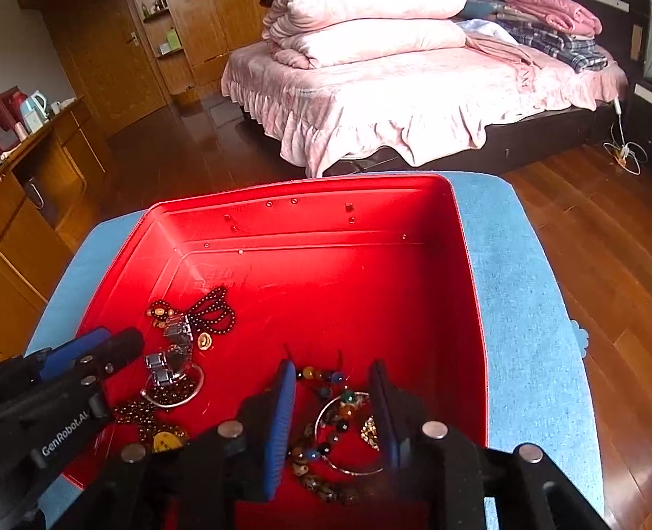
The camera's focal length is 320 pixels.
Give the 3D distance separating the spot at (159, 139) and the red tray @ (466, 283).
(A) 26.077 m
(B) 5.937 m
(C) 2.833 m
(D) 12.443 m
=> C
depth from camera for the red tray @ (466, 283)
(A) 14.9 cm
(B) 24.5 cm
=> A
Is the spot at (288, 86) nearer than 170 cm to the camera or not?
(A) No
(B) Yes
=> B
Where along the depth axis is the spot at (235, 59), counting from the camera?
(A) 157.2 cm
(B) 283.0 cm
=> A
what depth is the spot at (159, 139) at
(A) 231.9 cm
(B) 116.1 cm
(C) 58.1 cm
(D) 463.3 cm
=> A
